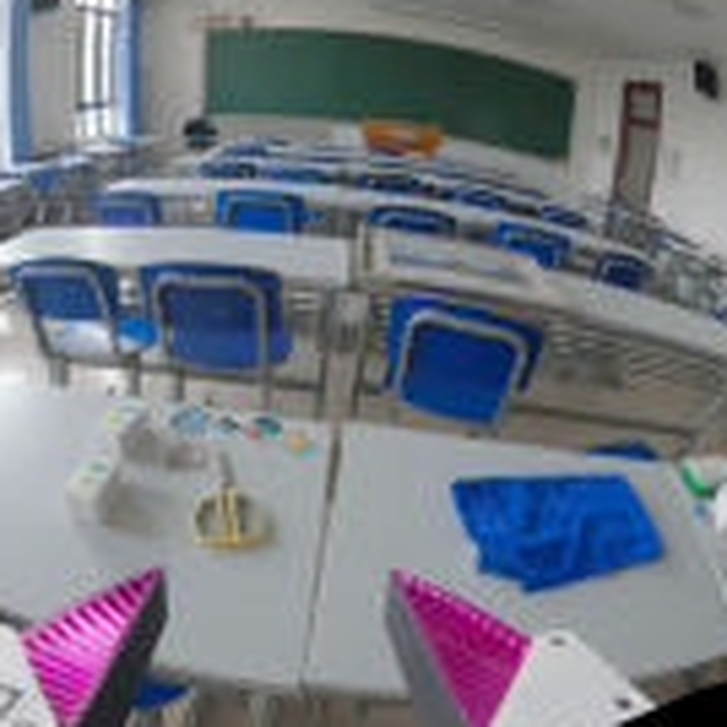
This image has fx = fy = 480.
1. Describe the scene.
This is a classroom with rows of pale desks and blue chairs facing a large green board. On the nearest desks are a pair of scissors, small white boxes, some colorful round pieces and a folded blue cloth. Two gripper fingers with pink inner surfaces reach in from the bottom of the view.
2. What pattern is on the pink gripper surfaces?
They have a ridged, striped pattern.
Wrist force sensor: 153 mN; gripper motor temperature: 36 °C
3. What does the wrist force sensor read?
153 mN
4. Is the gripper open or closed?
The gripper is open.
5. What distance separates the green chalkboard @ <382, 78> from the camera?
Close to 19.0 feet.
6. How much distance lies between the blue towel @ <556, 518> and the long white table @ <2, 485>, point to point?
2.4 feet or so.
